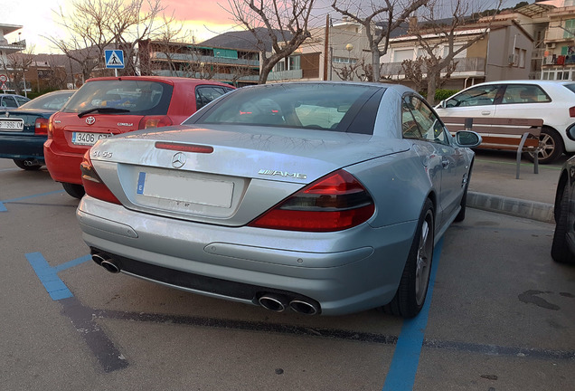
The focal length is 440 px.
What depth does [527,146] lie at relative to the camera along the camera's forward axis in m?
7.68

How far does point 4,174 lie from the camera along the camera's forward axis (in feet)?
26.2

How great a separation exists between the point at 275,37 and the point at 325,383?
1060 cm

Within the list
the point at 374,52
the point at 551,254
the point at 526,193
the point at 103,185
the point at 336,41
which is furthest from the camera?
the point at 336,41

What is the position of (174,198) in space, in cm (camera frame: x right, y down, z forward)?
(-56, 2, 221)

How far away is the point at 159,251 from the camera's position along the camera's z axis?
2238mm

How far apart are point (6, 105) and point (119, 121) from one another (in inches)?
768

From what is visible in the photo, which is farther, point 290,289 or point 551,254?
point 551,254

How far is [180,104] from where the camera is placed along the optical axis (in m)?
4.91

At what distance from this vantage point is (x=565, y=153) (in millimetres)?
8891

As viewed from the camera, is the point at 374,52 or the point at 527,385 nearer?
the point at 527,385

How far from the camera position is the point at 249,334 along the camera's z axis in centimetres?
262

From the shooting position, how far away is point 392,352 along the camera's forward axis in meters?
2.46

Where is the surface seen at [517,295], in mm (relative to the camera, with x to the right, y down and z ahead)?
(1663, 722, 3207)

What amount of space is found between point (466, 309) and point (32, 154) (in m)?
6.60

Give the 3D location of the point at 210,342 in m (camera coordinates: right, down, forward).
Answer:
(-0.44, 0.83, 2.51)

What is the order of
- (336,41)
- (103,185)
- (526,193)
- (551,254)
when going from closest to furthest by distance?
(103,185)
(551,254)
(526,193)
(336,41)

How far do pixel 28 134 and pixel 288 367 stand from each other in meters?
6.32

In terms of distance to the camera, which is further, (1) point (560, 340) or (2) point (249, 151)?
(1) point (560, 340)

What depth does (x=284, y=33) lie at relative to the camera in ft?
42.5

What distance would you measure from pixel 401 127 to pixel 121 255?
1.84 meters

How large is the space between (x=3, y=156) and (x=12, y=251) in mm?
3854

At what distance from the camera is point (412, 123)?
3.13 m
